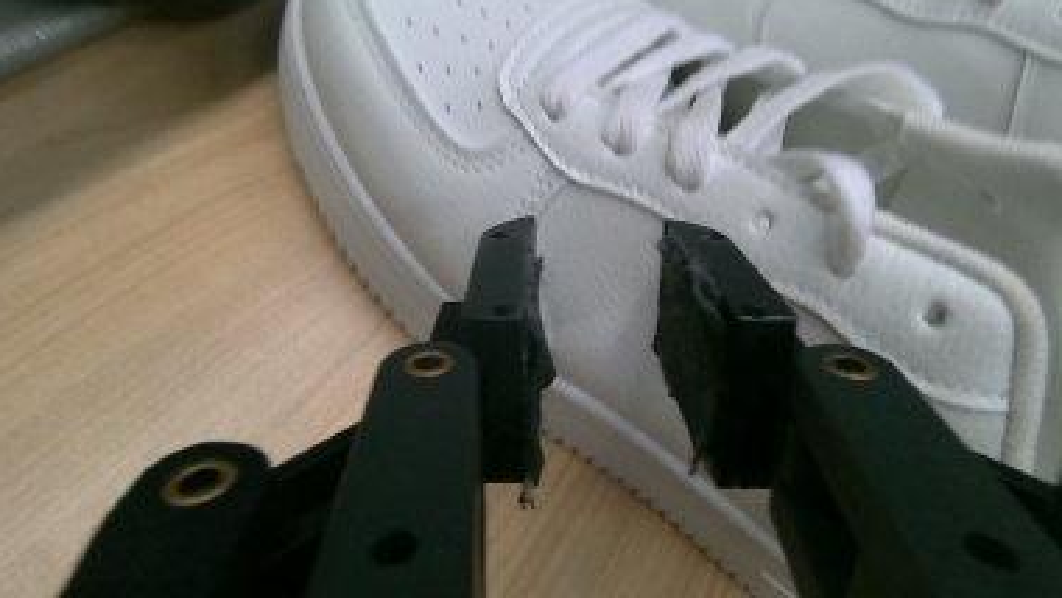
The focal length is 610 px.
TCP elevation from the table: 71 millimeters
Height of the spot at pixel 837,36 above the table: 56 millimeters
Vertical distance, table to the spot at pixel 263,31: 0 millimeters
